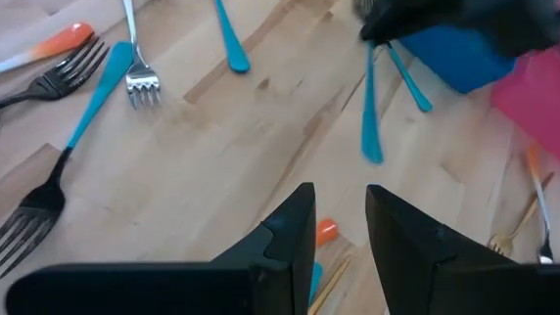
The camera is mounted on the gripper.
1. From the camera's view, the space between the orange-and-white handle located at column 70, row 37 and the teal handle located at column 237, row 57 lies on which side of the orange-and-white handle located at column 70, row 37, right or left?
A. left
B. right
B
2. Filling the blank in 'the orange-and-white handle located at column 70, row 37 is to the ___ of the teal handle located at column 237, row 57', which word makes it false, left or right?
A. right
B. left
A
